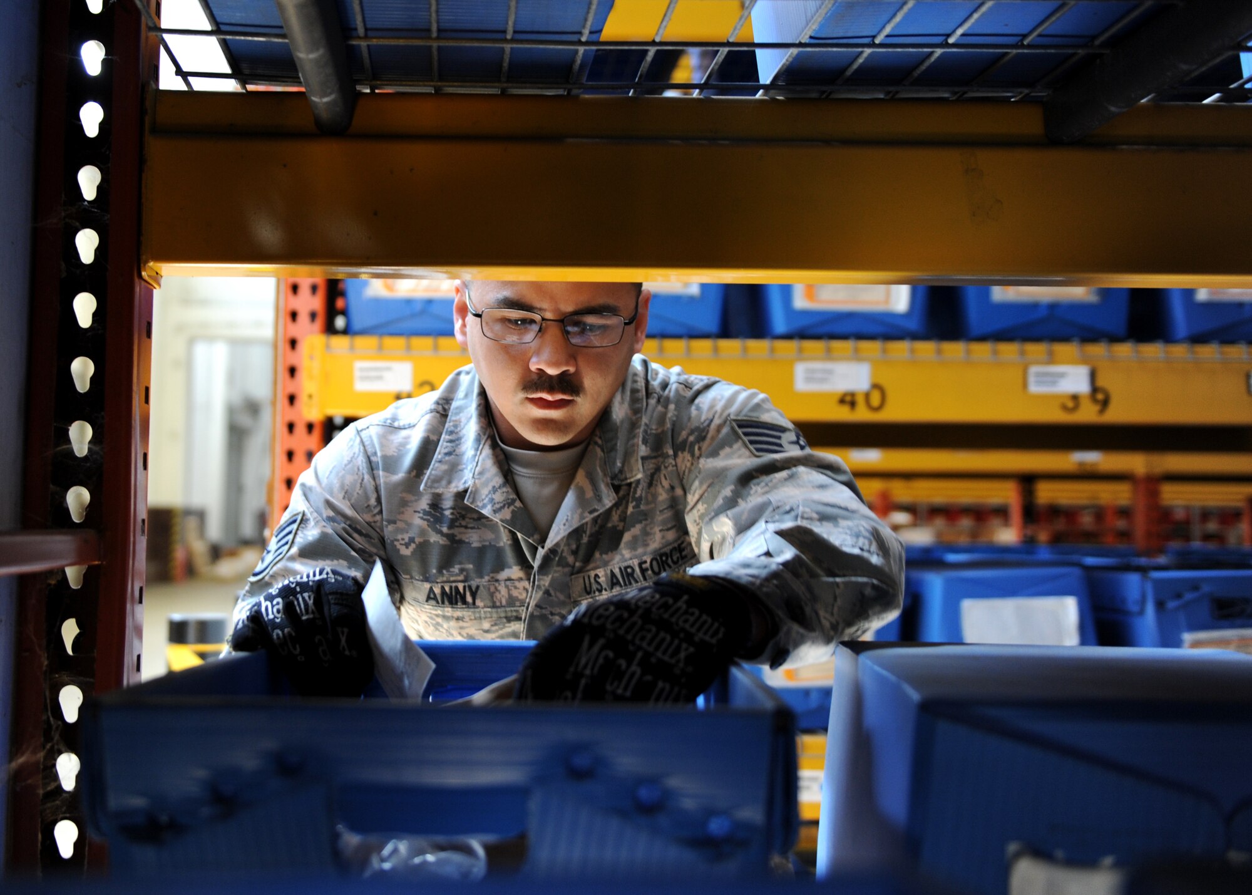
### In this picture, how far from the camera is the black work glove seen at [642, 643], in cm? Just the number.
80.0

### I need to know which of the eyeglasses seen at [569, 325] and the blue plastic bin seen at [436, 772] is farther from the camera.
eyeglasses

### How far is the plastic bag seen at [412, 856] from where the picture was taken, in cm? Just the number.
78.8

### Which is nearer to the camera, would you say: pixel [62, 302] or pixel [410, 746]?
pixel [410, 746]

### depth from camera for pixel [1081, 351]
I need it in cm. Just the number.
178.9

### What distance separates pixel [719, 165] from the camera, in cm? Just the number.
83.5

### Give the 3D distance separating pixel [62, 302] and the black work glove seen at [642, 643]. I need it in cm. Just the number.
48.1

